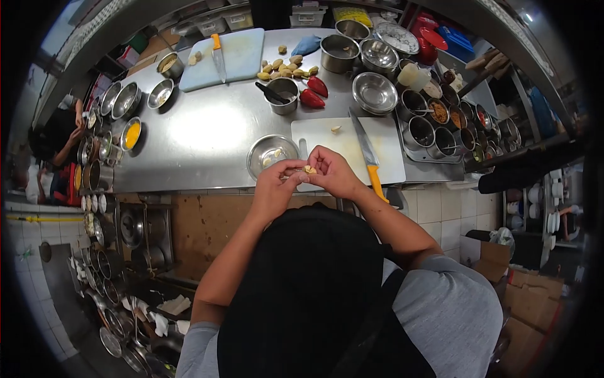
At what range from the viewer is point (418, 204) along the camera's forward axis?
1500mm

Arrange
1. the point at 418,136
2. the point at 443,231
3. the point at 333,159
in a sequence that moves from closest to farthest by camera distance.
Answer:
the point at 333,159 < the point at 418,136 < the point at 443,231

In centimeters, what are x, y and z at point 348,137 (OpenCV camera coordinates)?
(16.5, -18.3, 65.7)

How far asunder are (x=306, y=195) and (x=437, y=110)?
1.067 meters

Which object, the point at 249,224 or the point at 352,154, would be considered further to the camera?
the point at 352,154

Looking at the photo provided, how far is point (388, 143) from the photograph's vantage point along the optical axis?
0.654 m

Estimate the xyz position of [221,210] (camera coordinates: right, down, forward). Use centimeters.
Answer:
(-68.3, 17.9, 153.9)

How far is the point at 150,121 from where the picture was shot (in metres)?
0.679

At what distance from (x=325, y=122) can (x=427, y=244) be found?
505 millimetres

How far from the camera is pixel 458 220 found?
58.68 inches

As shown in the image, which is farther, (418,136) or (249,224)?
(418,136)

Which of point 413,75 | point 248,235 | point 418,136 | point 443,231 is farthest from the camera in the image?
point 443,231

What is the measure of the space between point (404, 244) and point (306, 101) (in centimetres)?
56.5

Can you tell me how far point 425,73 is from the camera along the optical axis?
509 mm

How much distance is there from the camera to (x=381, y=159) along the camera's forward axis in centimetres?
64.8

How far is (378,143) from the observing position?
65.3 cm

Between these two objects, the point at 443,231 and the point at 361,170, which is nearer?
the point at 361,170

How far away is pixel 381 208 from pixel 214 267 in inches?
14.97

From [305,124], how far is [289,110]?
89mm

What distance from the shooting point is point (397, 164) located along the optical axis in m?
0.651

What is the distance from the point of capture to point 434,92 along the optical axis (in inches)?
24.17

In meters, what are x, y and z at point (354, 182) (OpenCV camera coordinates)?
(0.114, -0.015, 0.413)

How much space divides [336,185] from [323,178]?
0.103 feet
